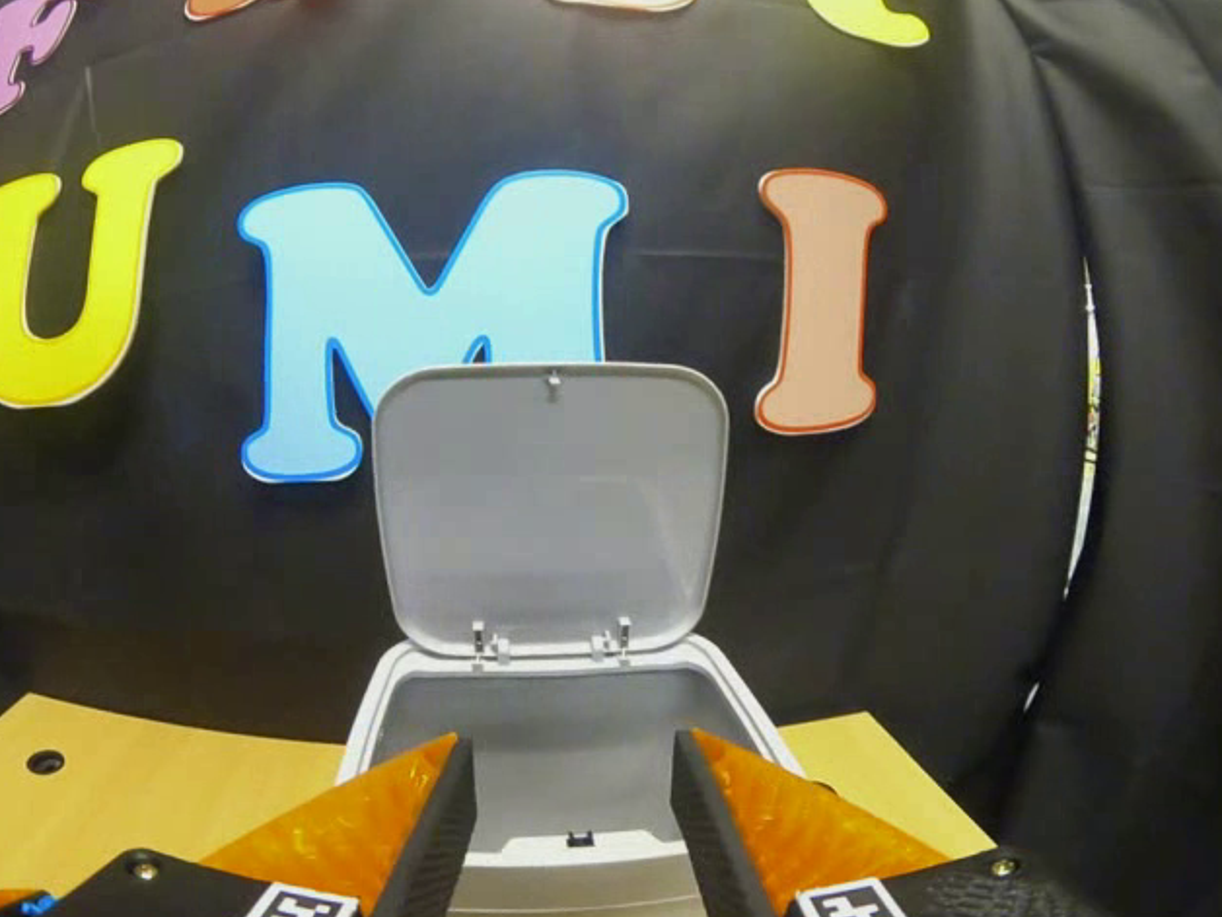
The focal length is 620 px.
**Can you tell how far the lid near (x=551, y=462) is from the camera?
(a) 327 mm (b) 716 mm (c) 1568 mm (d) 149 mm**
(a)

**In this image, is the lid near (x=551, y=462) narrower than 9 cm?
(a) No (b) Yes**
(a)

